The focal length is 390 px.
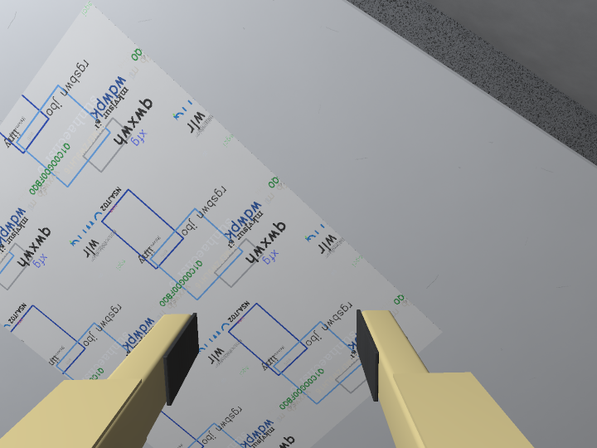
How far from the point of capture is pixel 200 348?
0.874ft

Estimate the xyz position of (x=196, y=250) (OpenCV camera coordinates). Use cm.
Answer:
(-6.7, 1.8, 25.2)

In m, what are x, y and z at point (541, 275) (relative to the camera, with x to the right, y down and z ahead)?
(0.153, 0.032, 0.242)

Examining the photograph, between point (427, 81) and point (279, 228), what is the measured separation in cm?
12.3

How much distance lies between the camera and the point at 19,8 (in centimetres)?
22.9

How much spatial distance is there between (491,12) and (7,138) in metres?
0.81

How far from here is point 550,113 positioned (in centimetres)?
87.2

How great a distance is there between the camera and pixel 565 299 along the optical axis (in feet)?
0.80

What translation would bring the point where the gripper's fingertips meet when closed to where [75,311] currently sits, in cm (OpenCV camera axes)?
(-14.5, 1.3, 9.3)

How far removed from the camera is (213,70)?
0.23 metres

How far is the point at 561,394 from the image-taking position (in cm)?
25.8

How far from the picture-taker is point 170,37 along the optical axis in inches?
8.93

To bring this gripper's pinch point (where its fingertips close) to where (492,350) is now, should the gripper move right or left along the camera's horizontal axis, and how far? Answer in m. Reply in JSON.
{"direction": "right", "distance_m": 0.137}

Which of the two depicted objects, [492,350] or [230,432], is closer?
[492,350]

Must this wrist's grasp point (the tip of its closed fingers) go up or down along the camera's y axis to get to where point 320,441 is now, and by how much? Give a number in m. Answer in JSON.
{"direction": "down", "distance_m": 0.108}

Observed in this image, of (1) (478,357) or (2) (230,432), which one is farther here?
(2) (230,432)

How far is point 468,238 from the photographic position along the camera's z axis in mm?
240

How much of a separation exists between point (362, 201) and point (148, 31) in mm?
162

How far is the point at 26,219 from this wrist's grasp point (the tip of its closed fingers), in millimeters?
196

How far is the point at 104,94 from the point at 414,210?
203 millimetres

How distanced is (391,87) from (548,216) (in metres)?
0.12

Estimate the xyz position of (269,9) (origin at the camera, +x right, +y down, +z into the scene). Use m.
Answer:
(-0.017, -0.122, 0.221)

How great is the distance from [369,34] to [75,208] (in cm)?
21.2

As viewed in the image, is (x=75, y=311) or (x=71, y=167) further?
(x=75, y=311)

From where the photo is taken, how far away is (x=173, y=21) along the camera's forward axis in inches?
8.86
